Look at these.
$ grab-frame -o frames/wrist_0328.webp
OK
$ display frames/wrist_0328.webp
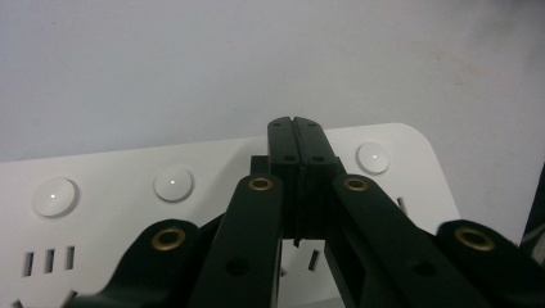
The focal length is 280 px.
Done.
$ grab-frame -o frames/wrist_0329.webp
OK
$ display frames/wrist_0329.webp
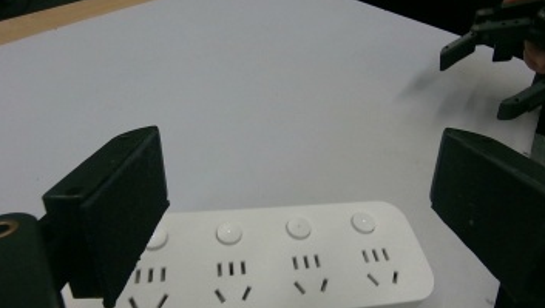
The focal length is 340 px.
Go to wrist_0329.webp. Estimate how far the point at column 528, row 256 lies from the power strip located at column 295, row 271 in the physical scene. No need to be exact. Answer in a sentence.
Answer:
It comes to 5 inches.
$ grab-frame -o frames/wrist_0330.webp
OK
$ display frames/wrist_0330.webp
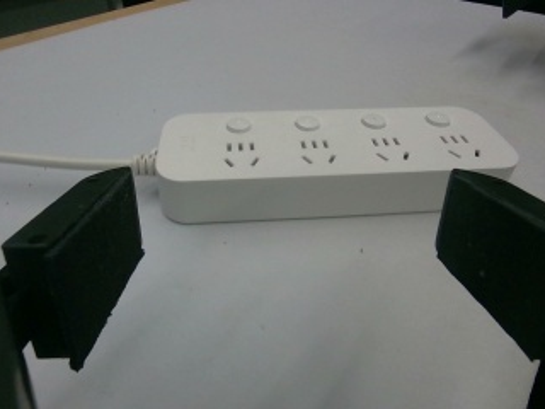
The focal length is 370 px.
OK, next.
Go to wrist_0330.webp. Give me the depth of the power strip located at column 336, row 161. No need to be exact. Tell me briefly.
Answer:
Approximately 8 inches.
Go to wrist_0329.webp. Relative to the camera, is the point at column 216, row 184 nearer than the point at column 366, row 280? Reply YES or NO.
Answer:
NO.
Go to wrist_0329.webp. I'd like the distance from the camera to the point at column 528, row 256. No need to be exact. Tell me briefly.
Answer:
Somewhere near 3 inches.
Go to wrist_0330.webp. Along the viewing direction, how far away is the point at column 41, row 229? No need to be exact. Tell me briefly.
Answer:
Around 3 inches.
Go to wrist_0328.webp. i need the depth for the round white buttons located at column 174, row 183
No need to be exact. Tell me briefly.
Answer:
Looks like 4 inches.
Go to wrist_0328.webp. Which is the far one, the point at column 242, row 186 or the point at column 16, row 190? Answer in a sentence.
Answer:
I'd go with the point at column 16, row 190.
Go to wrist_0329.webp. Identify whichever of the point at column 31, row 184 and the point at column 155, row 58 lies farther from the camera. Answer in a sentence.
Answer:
My answer is the point at column 155, row 58.
